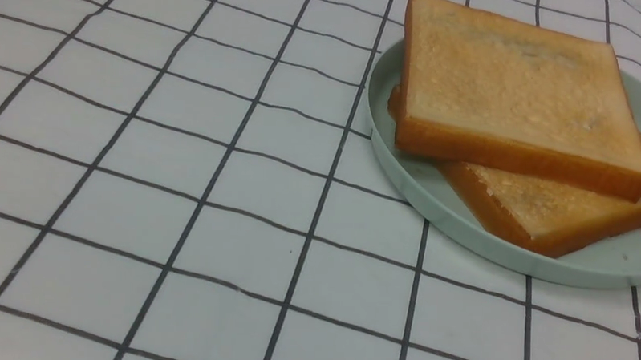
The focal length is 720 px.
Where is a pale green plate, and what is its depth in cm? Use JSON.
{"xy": [639, 256], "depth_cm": 32.6}
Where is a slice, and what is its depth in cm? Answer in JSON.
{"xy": [514, 106], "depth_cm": 32.9}
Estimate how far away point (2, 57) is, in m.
0.33
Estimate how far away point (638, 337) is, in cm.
29.6
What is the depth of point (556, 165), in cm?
31.4
